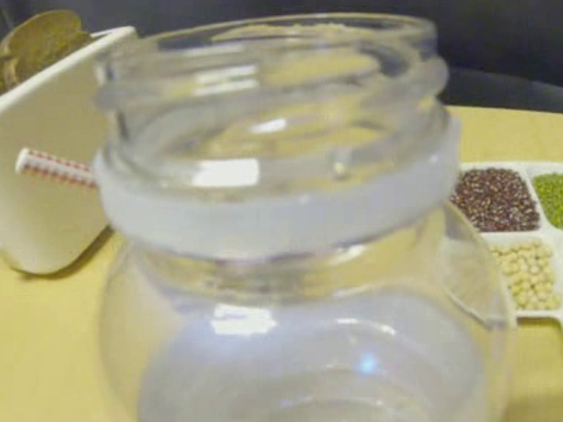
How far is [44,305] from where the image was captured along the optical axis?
335 millimetres

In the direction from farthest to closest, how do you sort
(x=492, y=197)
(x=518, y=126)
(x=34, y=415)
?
(x=518, y=126)
(x=492, y=197)
(x=34, y=415)

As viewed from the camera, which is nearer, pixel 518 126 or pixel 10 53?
pixel 10 53

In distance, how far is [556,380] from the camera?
0.195 m

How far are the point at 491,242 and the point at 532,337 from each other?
77mm

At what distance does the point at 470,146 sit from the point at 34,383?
420 millimetres

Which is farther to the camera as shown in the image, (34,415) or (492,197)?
(492,197)

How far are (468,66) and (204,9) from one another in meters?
0.387

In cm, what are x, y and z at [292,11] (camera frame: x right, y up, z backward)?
(0.7, 31.4, -57.5)

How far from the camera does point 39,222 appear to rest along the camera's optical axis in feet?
1.051

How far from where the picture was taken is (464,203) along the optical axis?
303 mm

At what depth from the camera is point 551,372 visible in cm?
19.9

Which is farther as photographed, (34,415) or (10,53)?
(10,53)

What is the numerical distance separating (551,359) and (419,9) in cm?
49.1

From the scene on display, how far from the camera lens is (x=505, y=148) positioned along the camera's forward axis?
0.375 meters

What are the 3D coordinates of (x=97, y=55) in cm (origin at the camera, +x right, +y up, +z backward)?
(-16.0, 15.5, -35.0)

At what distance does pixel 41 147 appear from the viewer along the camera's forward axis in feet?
1.011

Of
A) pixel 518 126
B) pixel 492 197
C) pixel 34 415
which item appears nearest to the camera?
pixel 34 415

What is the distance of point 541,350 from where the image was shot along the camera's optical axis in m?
0.212

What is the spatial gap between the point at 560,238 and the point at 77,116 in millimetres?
372

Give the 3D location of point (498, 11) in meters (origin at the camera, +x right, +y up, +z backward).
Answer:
(0.250, 0.288, -0.465)

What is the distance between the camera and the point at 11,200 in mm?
298

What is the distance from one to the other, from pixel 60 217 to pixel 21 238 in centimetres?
3.8
